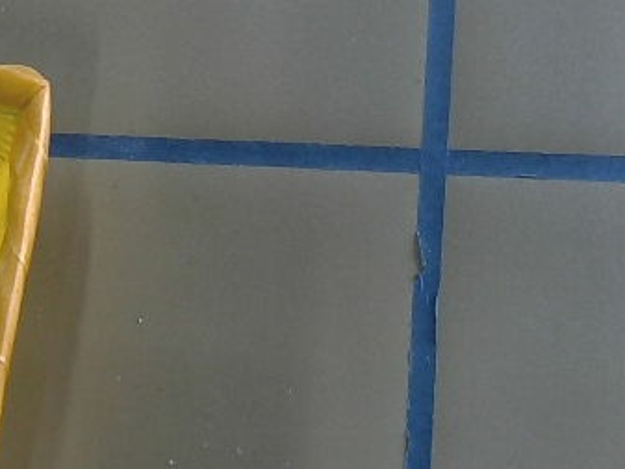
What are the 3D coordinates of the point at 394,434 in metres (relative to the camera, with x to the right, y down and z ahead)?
(0.031, 0.078, 0.336)

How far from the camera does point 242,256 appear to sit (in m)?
0.341

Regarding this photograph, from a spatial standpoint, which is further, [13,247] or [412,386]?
[412,386]

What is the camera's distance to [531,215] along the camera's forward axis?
1.107 ft

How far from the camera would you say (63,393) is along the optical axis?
13.38 inches

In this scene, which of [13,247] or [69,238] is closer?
[13,247]

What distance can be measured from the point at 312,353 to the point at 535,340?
85 mm

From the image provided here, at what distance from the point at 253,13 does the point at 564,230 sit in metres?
0.149

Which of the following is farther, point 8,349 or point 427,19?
point 427,19

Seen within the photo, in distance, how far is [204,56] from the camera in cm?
34.5

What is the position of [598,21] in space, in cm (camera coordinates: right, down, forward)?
(11.0, -8.3, 33.9)

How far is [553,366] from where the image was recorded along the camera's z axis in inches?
13.18

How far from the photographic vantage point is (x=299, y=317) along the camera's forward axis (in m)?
0.339

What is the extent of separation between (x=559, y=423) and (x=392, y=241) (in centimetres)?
9.3

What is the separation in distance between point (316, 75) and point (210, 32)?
0.153 feet

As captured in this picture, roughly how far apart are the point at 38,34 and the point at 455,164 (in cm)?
17.9

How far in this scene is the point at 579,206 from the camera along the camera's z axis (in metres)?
0.337

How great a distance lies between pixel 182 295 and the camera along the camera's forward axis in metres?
0.340

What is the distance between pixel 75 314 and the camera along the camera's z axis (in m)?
0.341

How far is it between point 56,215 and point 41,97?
7.3cm

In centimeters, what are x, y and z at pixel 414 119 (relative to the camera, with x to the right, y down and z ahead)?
(4.0, -4.5, 34.1)
